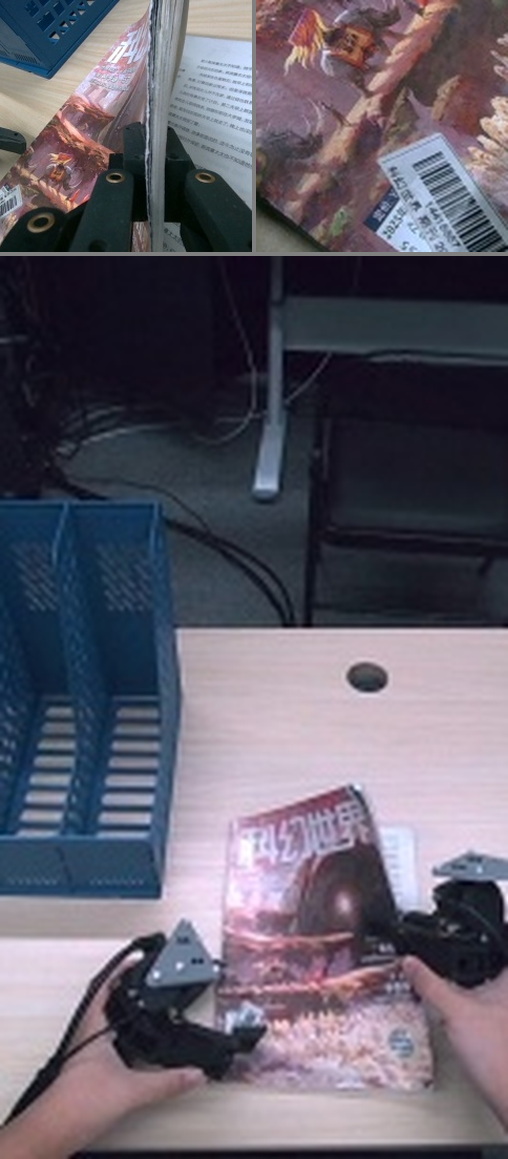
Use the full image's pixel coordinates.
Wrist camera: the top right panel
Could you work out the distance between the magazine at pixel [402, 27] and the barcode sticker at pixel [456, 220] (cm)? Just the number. 6.8
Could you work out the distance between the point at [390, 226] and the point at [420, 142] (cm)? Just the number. 2.8
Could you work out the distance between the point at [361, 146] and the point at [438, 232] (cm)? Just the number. 3.2
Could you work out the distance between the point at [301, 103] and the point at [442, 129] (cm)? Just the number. 4.4
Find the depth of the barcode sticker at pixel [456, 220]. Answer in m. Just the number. 0.123
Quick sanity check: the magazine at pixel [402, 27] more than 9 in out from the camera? no
